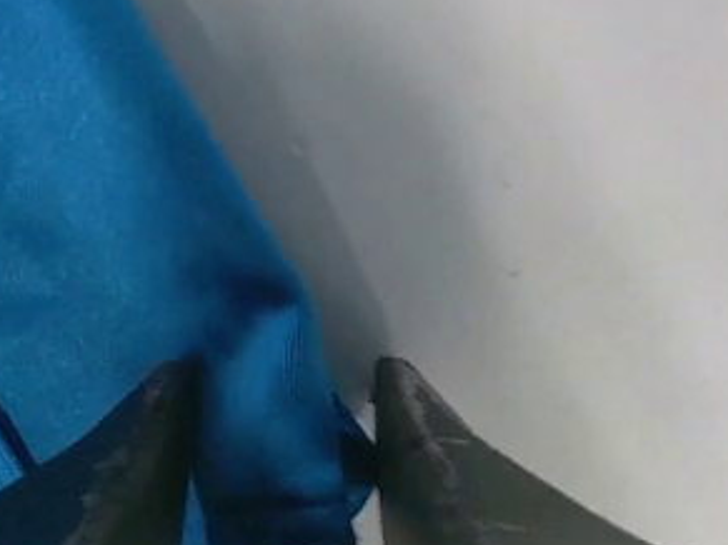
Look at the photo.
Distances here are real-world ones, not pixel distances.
dist the point at column 544, row 318 to the point at column 564, row 198: 2 centimetres
depth at the point at column 196, row 323: 15 centimetres
spatial distance the point at column 196, row 323 to the point at column 586, row 206: 6 centimetres
depth at the point at column 544, row 318: 14 centimetres
Distance (the point at column 208, row 496, the point at column 256, row 38): 7 centimetres
depth to the point at column 564, row 198: 14 centimetres
the point at column 256, row 38 depth: 14 centimetres
